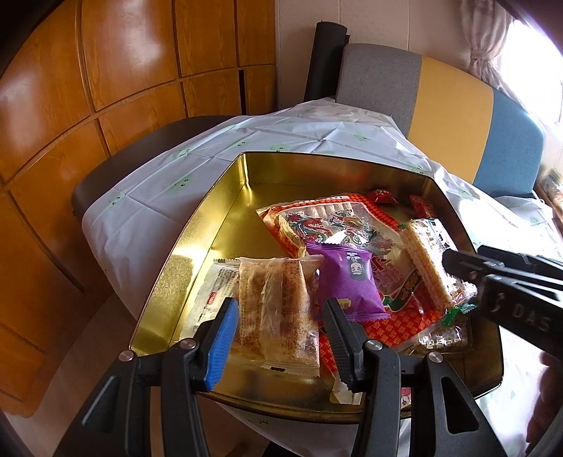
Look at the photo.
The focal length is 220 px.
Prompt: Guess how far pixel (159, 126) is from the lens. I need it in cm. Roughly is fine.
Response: 65 centimeters

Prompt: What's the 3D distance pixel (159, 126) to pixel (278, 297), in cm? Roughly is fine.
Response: 85 centimeters

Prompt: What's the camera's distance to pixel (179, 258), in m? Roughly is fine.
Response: 0.17 meters

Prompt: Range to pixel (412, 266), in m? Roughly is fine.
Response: 0.16 meters

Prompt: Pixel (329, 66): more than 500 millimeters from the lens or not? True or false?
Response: True

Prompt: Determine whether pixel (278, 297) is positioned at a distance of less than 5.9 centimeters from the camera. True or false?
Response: False

